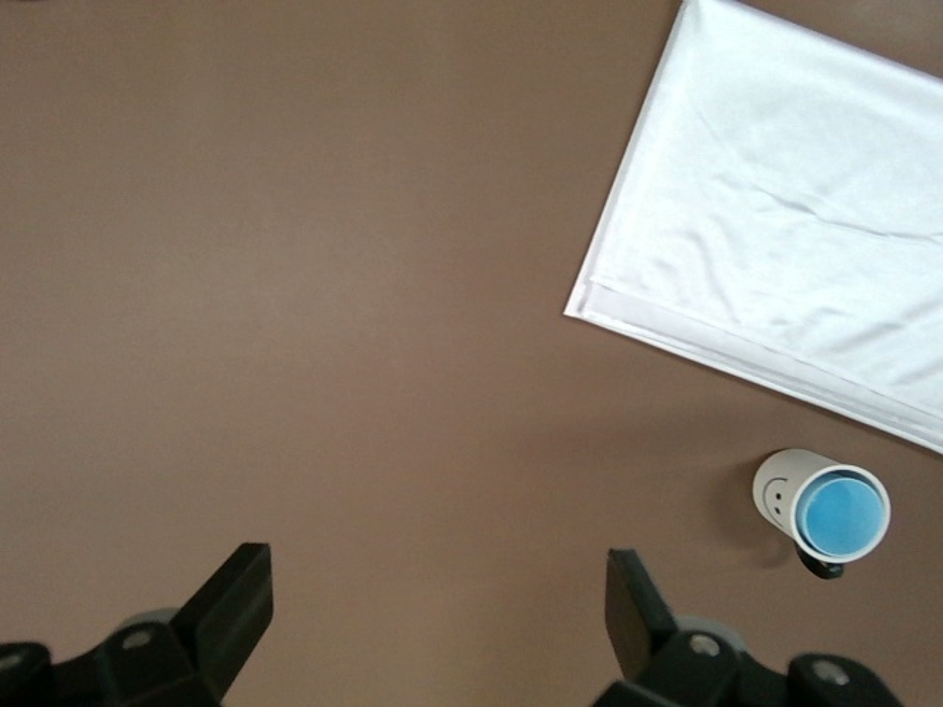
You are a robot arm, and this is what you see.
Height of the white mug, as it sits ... 10.4 cm
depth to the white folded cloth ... 59.4 cm
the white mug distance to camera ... 52.4 cm
